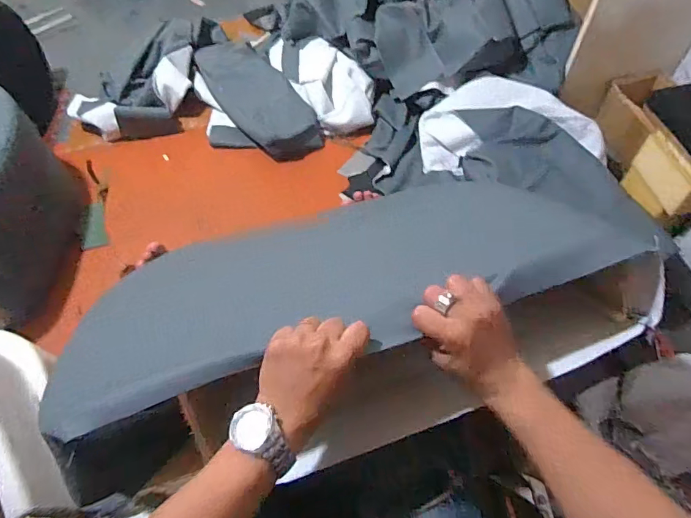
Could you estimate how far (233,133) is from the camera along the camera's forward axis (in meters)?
1.208

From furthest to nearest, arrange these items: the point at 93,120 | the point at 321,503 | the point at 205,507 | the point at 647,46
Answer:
the point at 93,120
the point at 647,46
the point at 321,503
the point at 205,507

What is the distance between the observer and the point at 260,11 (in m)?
1.474

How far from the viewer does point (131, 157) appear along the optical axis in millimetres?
1191

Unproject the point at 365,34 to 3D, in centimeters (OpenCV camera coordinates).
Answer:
(5.1, -56.8, 110.9)

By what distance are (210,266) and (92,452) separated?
0.314m

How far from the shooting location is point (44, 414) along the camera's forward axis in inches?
17.53

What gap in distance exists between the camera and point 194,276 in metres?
0.682

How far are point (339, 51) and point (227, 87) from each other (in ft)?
1.062

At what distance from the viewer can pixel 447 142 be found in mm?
1110

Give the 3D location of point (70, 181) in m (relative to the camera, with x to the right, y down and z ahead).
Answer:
(-0.694, -0.196, 1.126)

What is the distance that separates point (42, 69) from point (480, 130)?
4.006ft

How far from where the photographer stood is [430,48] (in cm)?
109.7

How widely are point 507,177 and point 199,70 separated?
2.902 ft

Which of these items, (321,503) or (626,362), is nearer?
(321,503)

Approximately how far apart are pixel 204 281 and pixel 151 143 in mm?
717

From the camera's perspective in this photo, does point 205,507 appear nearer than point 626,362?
Yes

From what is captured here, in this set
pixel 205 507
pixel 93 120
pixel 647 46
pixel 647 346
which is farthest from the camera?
pixel 93 120

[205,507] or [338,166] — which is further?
[338,166]

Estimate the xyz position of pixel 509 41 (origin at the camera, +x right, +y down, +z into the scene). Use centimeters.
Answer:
(40.0, -53.3, 107.3)

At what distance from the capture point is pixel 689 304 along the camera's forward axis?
88.9 cm

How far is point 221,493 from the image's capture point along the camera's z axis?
37.6cm

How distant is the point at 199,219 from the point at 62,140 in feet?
1.571
